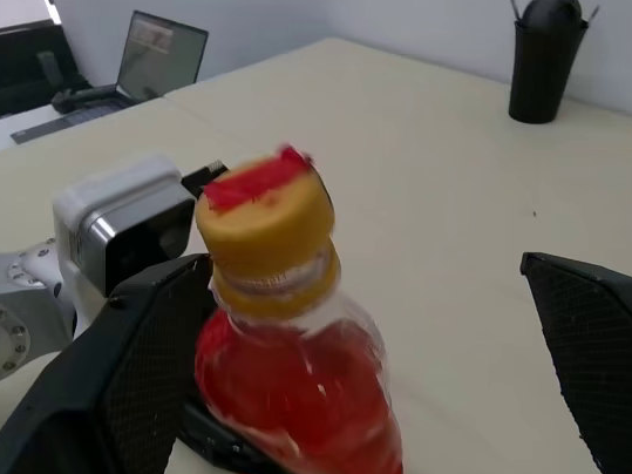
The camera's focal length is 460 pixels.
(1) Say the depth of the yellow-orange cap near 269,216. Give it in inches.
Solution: 3.7 in
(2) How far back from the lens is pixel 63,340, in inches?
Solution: 9.8 in
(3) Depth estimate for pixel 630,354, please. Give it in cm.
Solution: 6.9 cm
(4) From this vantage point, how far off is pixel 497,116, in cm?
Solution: 59.2 cm
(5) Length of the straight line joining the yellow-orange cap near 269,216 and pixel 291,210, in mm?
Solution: 5 mm
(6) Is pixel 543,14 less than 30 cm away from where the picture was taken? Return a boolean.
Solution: False
